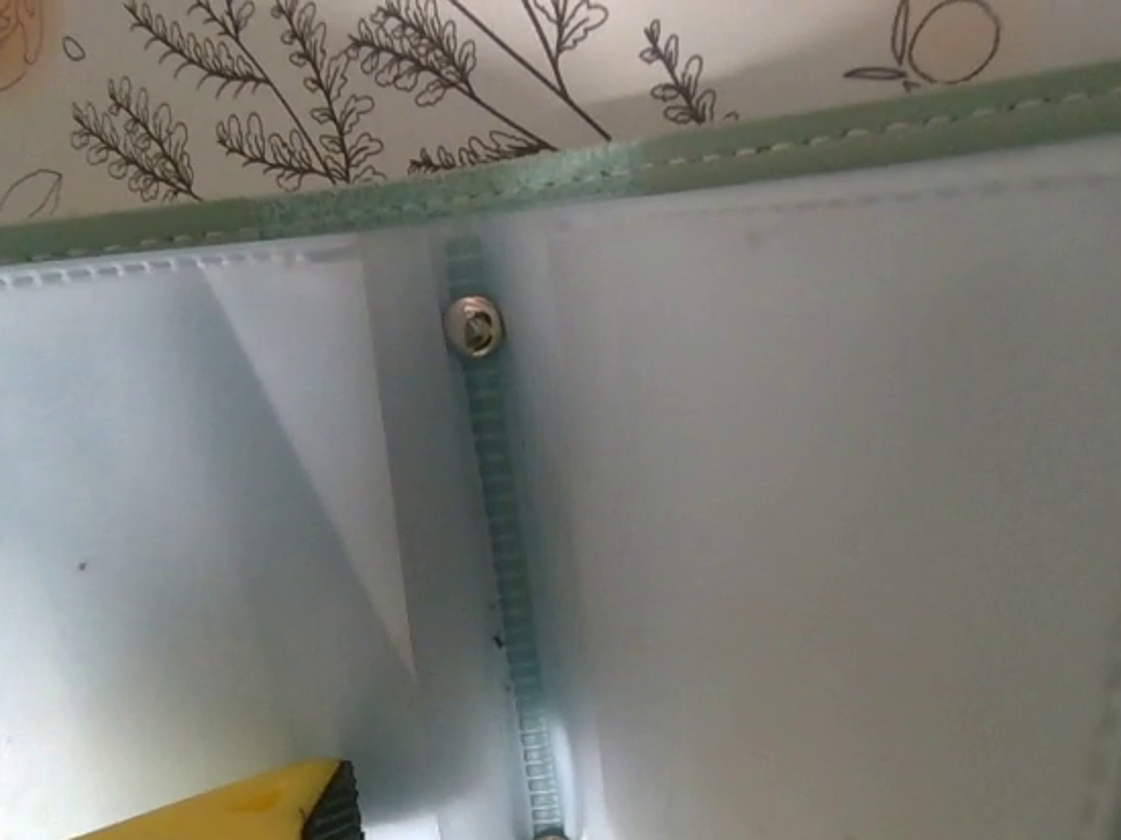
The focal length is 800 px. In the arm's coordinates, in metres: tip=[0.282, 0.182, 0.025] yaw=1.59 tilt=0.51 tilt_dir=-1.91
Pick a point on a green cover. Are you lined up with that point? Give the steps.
Green cover: at (1119, 96)
Where the gripper would land: (560, 756)
Gap right in the picture ~ 0.048 m
Gap up in the picture ~ 0.072 m
Picture right, in the arm's axes = (cos(yaw), sin(yaw)) = (cos(1.59), sin(1.59)) = (-0.019, 1.000)
Picture up, in the arm's axes = (-sin(yaw), cos(yaw)) = (-1.000, -0.019)
Move = gap right * picture right + gap up * picture up = 0.048 * (-0.019, 1.000) + 0.072 * (-1.000, -0.019) = (-0.073, 0.047) m
Target = tip + move = (0.282, 0.182) + (-0.073, 0.047) = (0.209, 0.229) m
Distance to move = sqrt((-0.073)**2 + 0.047**2) = 0.087 m
Lined up (within 0.02 m)? 0.087 >= 0.02, so no
